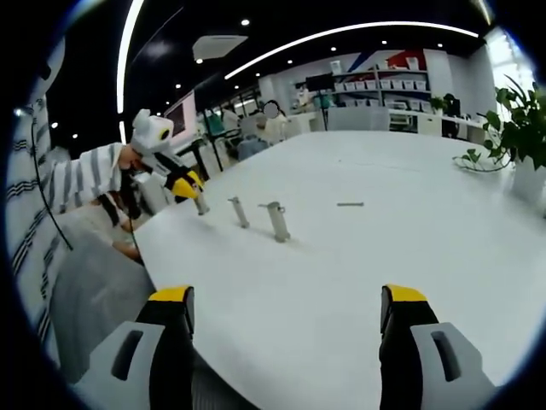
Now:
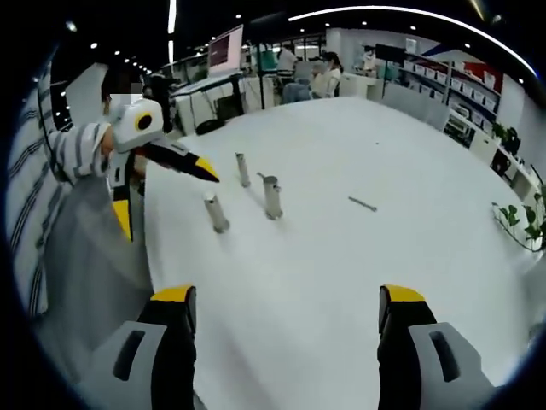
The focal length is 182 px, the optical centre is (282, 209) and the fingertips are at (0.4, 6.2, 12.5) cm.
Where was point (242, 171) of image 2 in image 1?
[240, 213]
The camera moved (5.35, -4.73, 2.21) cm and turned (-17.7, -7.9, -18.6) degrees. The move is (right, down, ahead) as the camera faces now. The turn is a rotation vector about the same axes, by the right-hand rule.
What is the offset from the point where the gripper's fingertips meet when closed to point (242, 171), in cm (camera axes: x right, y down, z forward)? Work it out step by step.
Same point in image 1: (240, 213)
Lens distortion: small
Without the rotation = (240, 213) rotated by (17.7, 7.9, 18.6) degrees = (274, 147)
Parallax in x = 274 − 242 = 32 px
Pixels from centre = 274 − 282 = -8 px
Depth = (focal length × move right − pixels from centre × move ahead) ÷ parallax = (182 × 5.35 − (-8) × 2.21) ÷ 32 = (973.7 − (-17.68)) ÷ 32 = 991.38 ÷ 32 = 31.0 cm
Right of the camera ≈ -7.0 cm
Down from the camera ≈ -6.7 cm
Offset = (right, down, depth) − fingertips = (-7.0, -6.7, 31.0) − (0.4, 6.2, 12.5) = (-7.4, -12.9, 18.5) cm
If I closed now, would that point be between the fingertips? no
